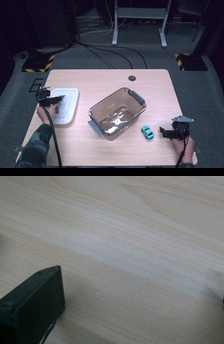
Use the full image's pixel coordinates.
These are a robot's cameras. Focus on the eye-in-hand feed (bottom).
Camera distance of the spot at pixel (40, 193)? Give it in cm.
14.7 centimetres
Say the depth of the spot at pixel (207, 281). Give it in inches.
4.0 inches
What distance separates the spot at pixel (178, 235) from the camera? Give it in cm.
11.8 centimetres
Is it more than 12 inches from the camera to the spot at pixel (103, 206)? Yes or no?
No
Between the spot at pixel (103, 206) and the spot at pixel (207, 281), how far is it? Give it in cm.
9.0 centimetres
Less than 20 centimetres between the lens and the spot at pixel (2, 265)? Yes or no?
Yes
